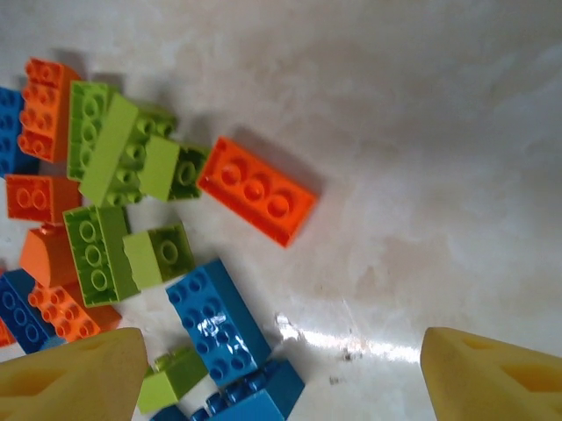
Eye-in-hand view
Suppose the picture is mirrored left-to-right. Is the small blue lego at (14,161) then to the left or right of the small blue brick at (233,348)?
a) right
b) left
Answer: a) right
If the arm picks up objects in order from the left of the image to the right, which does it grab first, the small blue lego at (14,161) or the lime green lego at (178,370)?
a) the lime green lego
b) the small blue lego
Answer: b) the small blue lego
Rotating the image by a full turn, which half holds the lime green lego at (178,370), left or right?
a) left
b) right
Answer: a) left
